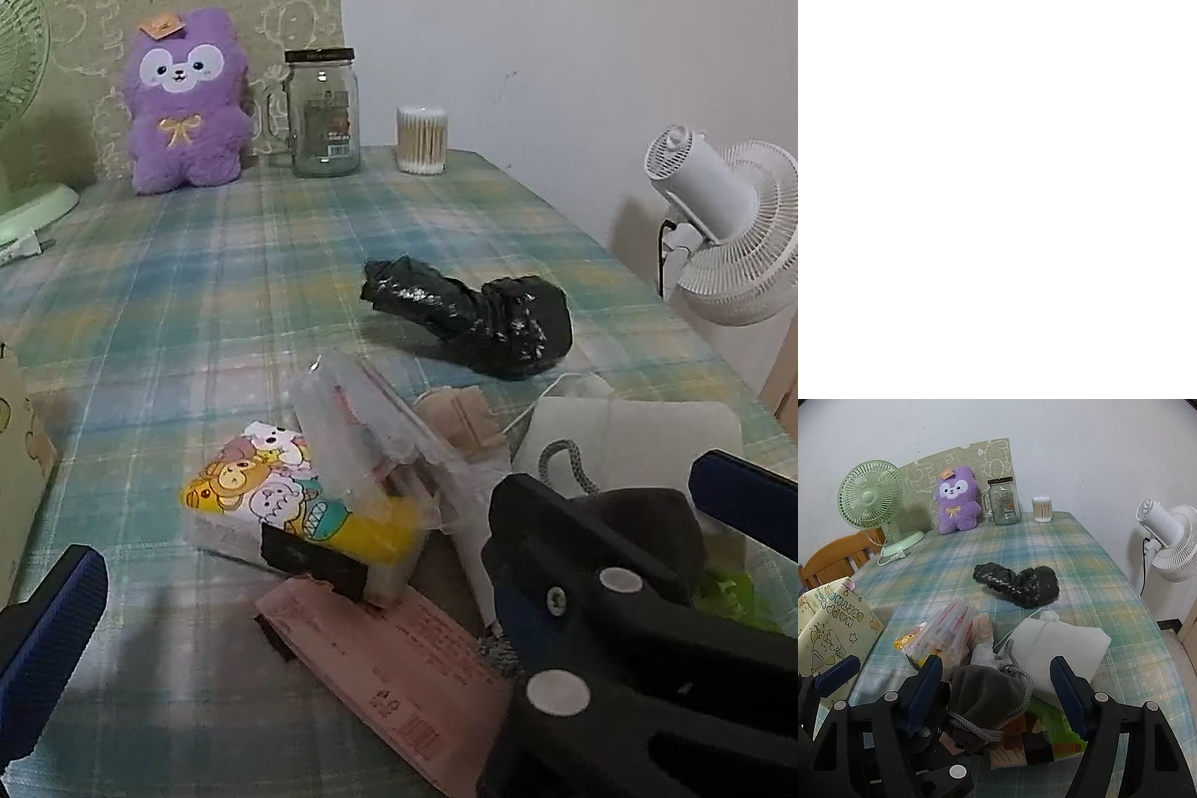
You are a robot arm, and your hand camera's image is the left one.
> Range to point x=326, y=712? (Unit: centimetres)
Around 12.6 centimetres
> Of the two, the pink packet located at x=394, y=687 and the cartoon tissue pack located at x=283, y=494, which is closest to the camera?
The pink packet
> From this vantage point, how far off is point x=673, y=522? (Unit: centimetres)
Around 10.9 centimetres
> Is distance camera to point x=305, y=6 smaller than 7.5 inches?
Nope
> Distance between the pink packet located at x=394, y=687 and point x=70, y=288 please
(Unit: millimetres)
Around 336 millimetres
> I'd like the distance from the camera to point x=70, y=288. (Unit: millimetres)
Around 309 millimetres
